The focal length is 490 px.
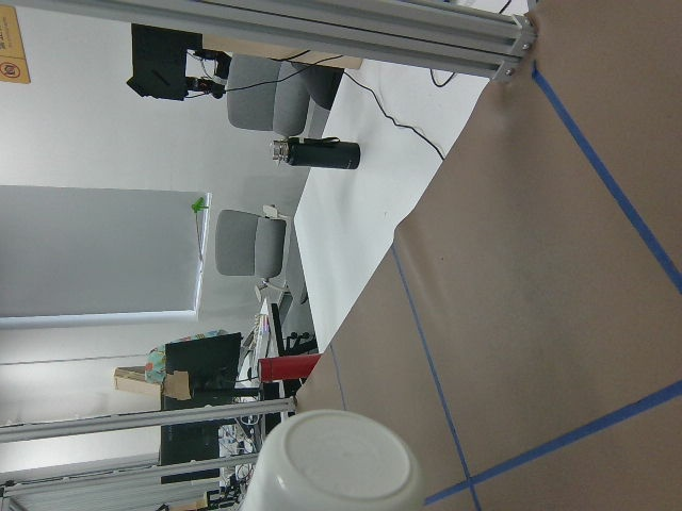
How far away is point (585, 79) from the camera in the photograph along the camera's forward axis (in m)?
0.484

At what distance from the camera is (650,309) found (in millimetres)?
422

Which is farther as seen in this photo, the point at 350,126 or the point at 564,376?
the point at 350,126

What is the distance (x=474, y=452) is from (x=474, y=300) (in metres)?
0.203

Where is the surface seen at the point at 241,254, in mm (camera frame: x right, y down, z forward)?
(-650, 7, 3171)

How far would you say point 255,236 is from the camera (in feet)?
10.420

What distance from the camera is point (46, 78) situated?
8.150 ft

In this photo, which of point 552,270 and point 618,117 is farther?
point 552,270

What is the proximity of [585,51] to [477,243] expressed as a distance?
0.255m

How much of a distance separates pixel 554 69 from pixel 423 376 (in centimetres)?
47.7

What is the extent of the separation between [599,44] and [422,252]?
1.266 ft

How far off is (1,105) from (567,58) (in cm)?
291.1

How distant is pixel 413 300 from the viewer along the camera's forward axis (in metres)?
0.807

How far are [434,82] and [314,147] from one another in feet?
1.261

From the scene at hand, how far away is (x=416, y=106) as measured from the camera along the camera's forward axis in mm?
1008

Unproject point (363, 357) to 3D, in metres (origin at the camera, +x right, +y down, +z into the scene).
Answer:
(0.044, 0.210, 1.003)

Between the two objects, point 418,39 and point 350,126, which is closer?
point 418,39

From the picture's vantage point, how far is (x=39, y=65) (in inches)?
95.71

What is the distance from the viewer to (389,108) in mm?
1123

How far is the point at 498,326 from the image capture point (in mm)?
610

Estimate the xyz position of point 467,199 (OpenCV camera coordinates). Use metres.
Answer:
(0.169, -0.074, 0.668)

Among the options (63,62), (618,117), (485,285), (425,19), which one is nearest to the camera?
(618,117)

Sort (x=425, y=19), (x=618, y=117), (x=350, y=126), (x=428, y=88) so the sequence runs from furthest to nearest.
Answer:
1. (x=350, y=126)
2. (x=428, y=88)
3. (x=425, y=19)
4. (x=618, y=117)
